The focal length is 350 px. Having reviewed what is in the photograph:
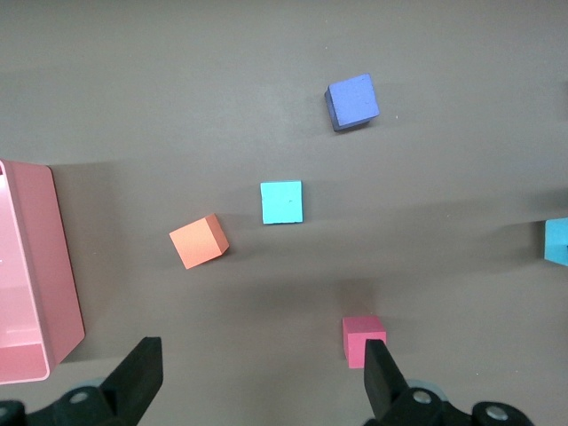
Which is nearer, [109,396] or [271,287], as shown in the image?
[109,396]

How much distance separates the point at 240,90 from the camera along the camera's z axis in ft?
1.742

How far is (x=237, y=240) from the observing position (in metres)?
0.564

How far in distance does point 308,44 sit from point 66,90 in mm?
384

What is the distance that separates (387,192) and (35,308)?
541 millimetres

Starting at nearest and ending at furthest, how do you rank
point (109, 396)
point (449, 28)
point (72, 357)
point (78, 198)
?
1. point (109, 396)
2. point (449, 28)
3. point (78, 198)
4. point (72, 357)

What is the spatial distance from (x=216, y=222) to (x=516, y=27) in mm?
546

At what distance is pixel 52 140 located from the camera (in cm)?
54.5

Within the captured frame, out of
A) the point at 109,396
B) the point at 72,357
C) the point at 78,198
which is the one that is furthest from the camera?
the point at 72,357

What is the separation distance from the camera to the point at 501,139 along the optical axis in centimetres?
53.8

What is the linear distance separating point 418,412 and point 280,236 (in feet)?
1.537

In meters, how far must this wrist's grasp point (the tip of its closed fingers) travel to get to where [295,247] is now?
0.402

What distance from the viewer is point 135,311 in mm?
584

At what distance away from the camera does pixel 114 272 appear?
22.62 inches

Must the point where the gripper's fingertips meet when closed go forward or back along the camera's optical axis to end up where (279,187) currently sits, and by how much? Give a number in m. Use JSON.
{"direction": "forward", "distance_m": 0.328}

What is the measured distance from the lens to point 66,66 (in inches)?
20.82

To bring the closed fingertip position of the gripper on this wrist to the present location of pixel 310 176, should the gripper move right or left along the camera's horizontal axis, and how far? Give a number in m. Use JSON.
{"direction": "right", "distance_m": 0.048}

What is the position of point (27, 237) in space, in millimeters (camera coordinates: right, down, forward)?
(-359, 28, 471)

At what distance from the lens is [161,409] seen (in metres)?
0.610

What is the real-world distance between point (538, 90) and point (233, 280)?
1.859ft

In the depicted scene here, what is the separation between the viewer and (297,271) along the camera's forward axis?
57.1cm

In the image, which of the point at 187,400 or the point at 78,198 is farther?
the point at 187,400

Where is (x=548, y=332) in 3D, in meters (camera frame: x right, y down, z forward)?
(0.446, 0.197, 0.581)

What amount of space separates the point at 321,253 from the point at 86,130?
0.425 metres

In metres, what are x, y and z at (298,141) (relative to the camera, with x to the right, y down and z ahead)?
(0.019, -0.118, 0.541)

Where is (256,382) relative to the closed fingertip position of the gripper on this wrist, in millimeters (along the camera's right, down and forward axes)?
(-43, 227, 435)

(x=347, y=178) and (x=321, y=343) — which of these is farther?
(x=321, y=343)
